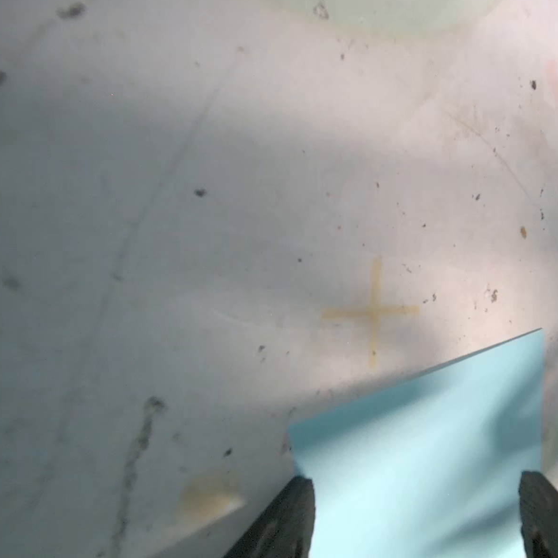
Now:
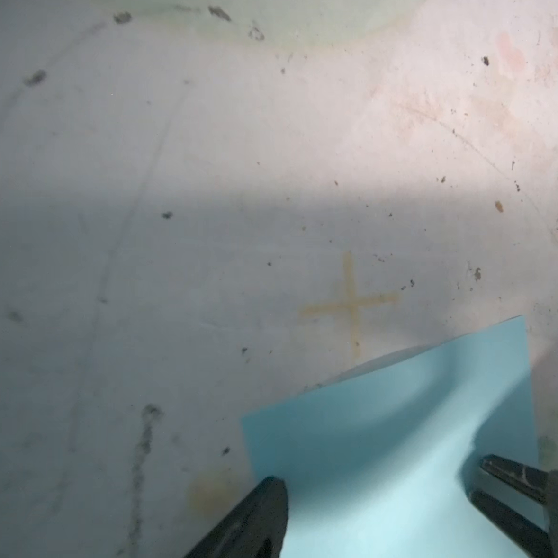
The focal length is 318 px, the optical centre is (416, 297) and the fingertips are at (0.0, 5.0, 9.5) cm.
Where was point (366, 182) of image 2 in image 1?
[406, 188]
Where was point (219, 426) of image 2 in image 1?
[224, 426]
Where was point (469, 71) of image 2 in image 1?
[517, 92]
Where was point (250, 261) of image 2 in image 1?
[280, 255]
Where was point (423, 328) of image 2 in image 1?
[437, 344]
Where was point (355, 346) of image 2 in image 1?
[372, 355]
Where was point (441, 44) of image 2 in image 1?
[497, 60]
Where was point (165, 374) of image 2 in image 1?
[175, 367]
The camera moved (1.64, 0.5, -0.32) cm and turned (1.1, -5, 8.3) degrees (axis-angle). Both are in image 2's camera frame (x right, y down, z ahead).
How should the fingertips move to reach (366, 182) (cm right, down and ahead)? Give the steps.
Match in image 1: (406, 188)
Lens distortion: small
With the camera's turn undone = (406, 188) rotated by (-1.1, 5, -8.3) degrees = (419, 195)
Shift in x = 419 - 366 = 53 px
Pixels from centre = 419 - 416 = 3 px
Depth = (focal length · move right - pixels from centre · move ahead) / shift = (318 · 1.64 - 3 · (-0.32)) / 53 = (521.52 - (-0.96)) / 53 = 522.48 / 53 = 9.9 cm
Right of the camera ≈ -1.6 cm
Down from the camera ≈ -3.3 cm
Offset = (right, down, depth) - fingertips = (-1.6, -3.3, 9.9) - (0.0, 5.0, 9.5) = (-1.6, -8.3, 0.4) cm
Would the fingertips close on that exact spot? no
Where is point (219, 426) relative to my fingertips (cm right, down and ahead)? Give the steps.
Match in image 1: (224, 426)
Lens distortion: small
With the camera's turn undone = (224, 426) rotated by (-1.1, 5, -8.3) degrees = (278, 451)
Shift in x = 278 - 219 = 59 px
Pixels from centre = 278 - 416 = -138 px
Depth = (focal length · move right - pixels from centre · move ahead) / shift = (318 · 1.64 - (-138) · (-0.32)) / 59 = (521.52 - 44.16) / 59 = 477.36 / 59 = 8.1 cm
Right of the camera ≈ -5.0 cm
Down from the camera ≈ 3.1 cm
Offset = (right, down, depth) - fingertips = (-5.0, 3.1, 8.1) - (0.0, 5.0, 9.5) = (-5.0, -1.9, -1.4) cm
Would the fingertips close on that exact spot? no
